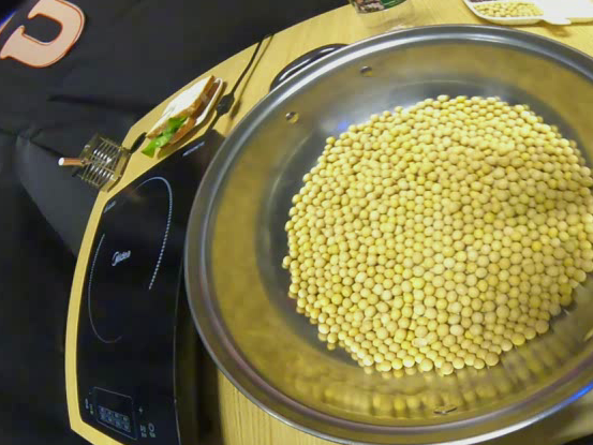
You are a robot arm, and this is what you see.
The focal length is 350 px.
(1) So how far away from us is the cooktop seen at x=132, y=319 in this picture?
Solution: 278 mm.
